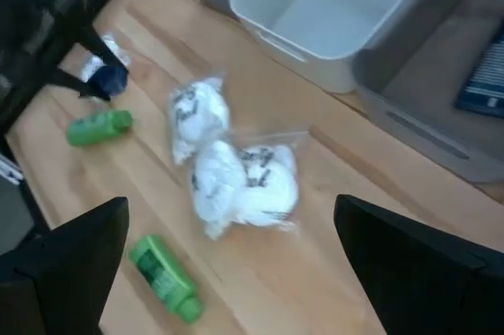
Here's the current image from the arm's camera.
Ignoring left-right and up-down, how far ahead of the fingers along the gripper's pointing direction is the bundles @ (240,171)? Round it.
About 0.17m along the axis.

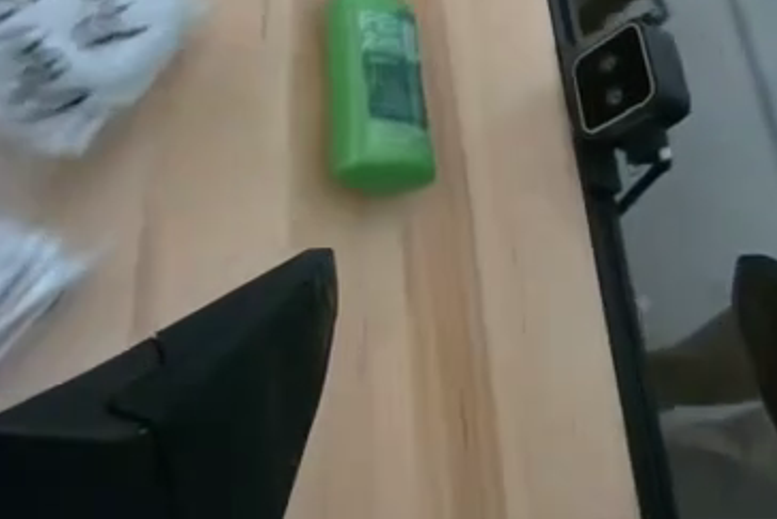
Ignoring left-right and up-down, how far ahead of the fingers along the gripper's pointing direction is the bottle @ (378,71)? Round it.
About 0.15m along the axis.

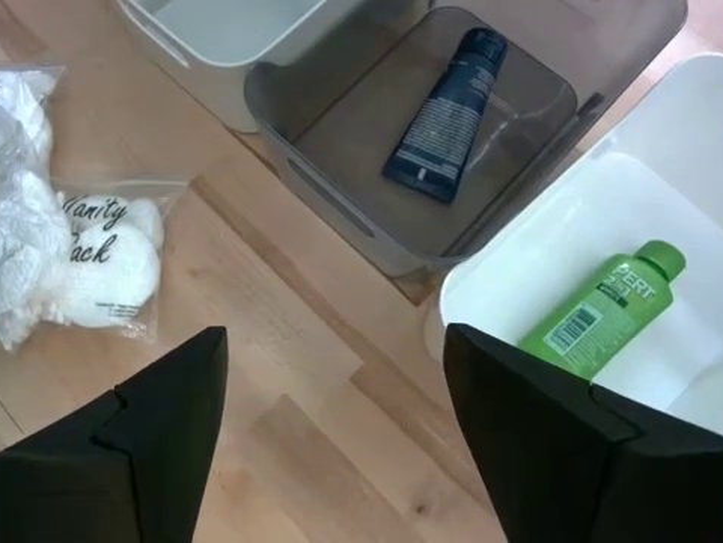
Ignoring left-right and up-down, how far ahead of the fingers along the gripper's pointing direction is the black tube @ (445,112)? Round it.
About 0.21m along the axis.

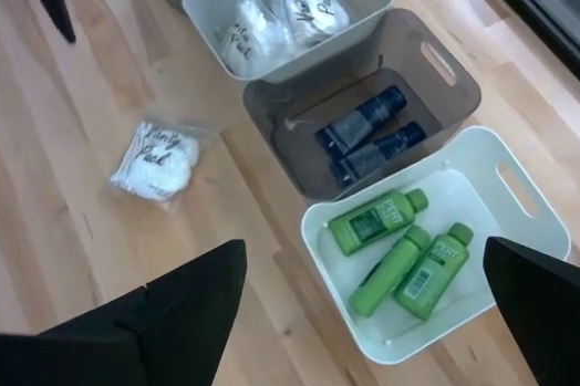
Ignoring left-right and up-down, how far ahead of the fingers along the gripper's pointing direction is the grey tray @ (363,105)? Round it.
About 0.31m along the axis.

